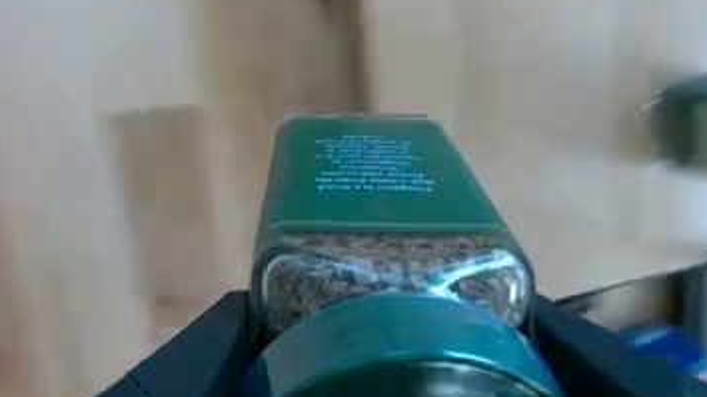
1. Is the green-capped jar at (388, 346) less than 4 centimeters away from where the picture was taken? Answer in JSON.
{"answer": false}
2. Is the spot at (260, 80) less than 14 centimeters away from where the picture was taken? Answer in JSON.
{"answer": false}
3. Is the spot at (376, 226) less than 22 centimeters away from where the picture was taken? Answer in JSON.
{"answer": true}
